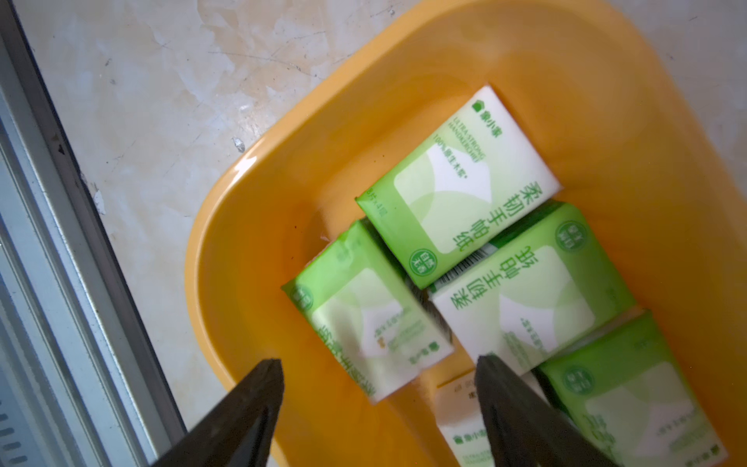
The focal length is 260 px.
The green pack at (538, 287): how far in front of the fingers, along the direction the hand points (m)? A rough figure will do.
0.03
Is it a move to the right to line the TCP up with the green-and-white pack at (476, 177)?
Yes
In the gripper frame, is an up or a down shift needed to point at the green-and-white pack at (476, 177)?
up
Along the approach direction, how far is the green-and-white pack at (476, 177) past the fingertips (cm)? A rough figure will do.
4
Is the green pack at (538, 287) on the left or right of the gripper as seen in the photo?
right
